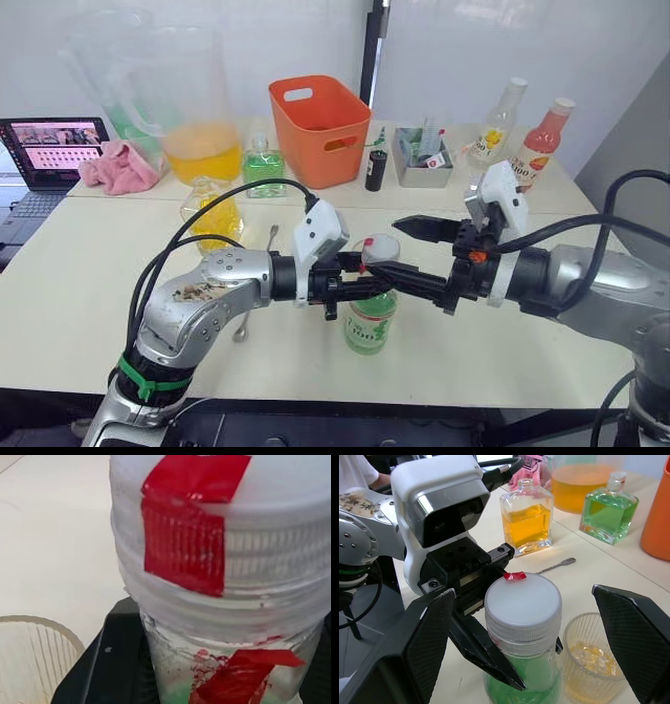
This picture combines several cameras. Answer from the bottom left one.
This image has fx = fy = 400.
The camera's distance to the cap seen at (x=239, y=481) comes out to 5.3cm.
The camera's distance to pixel (x=167, y=641) comes out to 6.4cm.
Seen from the camera, pixel (x=166, y=686) lies at a depth of 7.2cm.
Looking through the camera, pixel (x=8, y=458) is about 49.4cm away.
